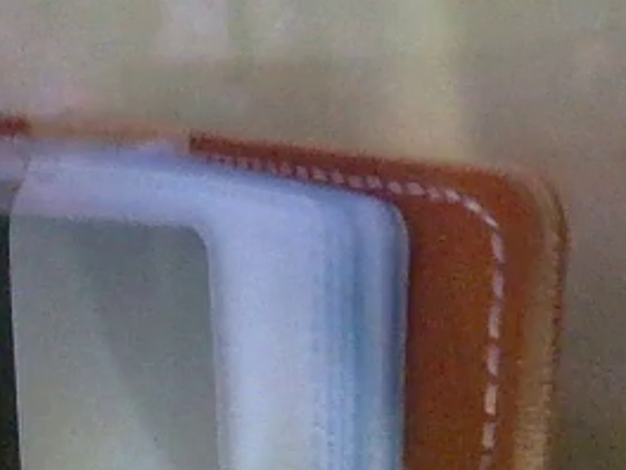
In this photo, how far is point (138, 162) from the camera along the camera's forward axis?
9.8 centimetres

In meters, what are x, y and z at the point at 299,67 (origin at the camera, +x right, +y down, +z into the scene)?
(-0.001, -0.020, 0.109)

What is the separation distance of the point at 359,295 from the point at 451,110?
0.028 meters

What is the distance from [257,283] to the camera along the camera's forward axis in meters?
0.084

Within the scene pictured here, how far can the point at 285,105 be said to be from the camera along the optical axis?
0.111m

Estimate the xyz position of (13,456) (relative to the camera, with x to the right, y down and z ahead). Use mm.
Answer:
(-39, 29, 120)

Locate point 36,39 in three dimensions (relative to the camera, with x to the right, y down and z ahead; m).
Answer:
(-0.042, -0.030, 0.145)

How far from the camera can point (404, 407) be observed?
0.078 metres

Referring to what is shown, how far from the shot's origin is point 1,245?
0.389 ft

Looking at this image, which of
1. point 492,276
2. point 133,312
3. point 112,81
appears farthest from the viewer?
point 112,81

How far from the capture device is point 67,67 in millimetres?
140

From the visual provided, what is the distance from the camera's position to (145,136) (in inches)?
5.11

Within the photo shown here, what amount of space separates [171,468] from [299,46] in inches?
1.96

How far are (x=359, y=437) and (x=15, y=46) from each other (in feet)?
0.324

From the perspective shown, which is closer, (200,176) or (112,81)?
(200,176)

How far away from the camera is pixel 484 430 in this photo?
0.246 feet

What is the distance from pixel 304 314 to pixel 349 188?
0.038 ft

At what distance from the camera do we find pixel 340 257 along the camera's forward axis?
0.254ft

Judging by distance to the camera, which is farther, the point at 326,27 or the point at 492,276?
the point at 326,27

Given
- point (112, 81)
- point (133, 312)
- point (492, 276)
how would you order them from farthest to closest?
point (112, 81) → point (133, 312) → point (492, 276)

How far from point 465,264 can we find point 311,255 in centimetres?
1.3

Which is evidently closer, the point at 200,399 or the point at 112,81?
the point at 200,399
